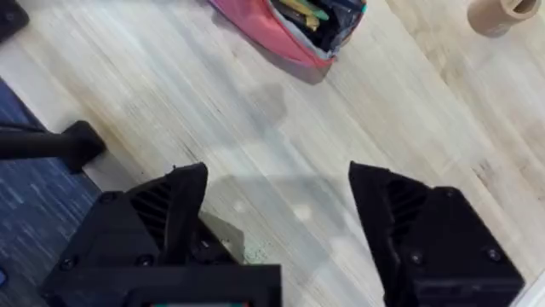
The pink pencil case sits 343 millimetres from the camera.
